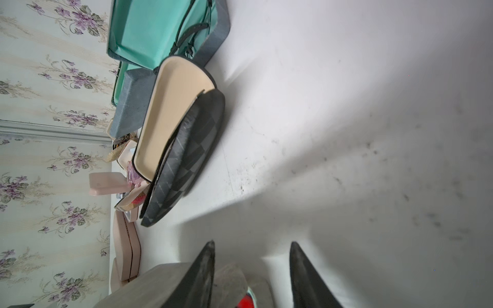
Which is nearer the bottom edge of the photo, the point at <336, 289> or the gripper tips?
the point at <336, 289>

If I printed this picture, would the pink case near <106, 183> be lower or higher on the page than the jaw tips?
higher

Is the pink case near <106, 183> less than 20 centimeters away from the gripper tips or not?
no

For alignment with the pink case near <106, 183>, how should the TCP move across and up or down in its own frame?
30.7 centimeters to the left and 13.4 centimeters down

